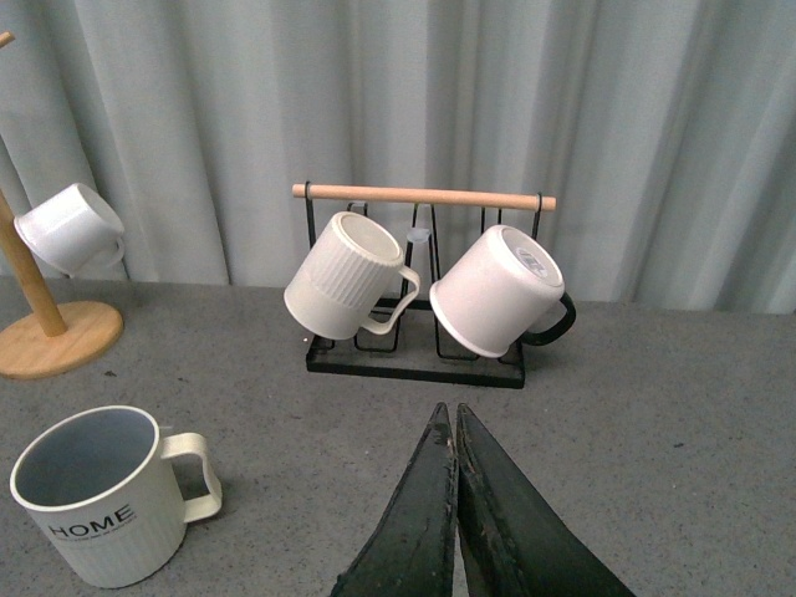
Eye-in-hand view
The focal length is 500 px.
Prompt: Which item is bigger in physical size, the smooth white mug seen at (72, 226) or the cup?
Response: The cup.

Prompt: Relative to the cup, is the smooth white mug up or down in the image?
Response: Up.

